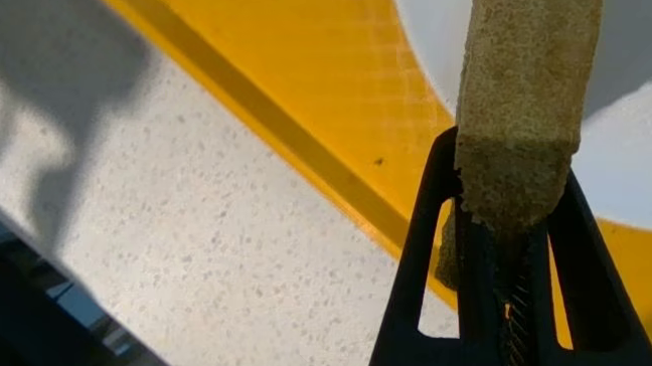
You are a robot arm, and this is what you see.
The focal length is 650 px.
Find the distance between the surface at (106,64) and the camera. Answer: 33.4 centimeters.
From where the camera sits, does the surface at (448,75) lie nearer than the surface at (131,73)? (yes/no) Answer: Yes.
Compared with the surface at (72,59), is the surface at (291,48) farther from the camera? (yes/no) Answer: No.
Depth of the surface at (269,166) from the viewer? Answer: 31.2 centimeters.
Calculate the distance from the surface at (448,75) to the surface at (106,64). Answer: 18.3 centimeters.
